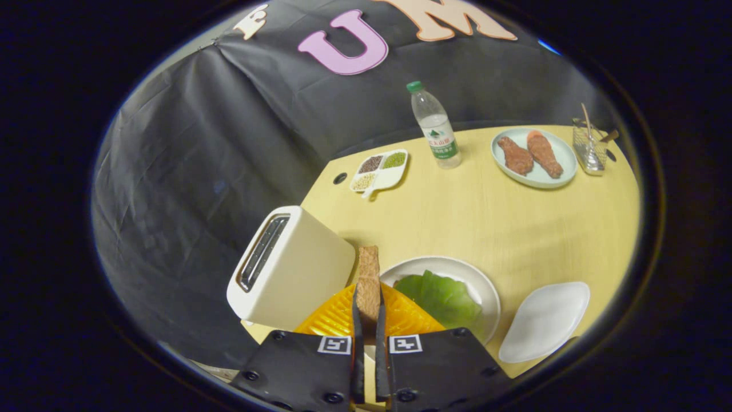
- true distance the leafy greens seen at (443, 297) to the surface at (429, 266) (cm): 6.0
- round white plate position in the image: (486, 286)
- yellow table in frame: yes
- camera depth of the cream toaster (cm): 23.4
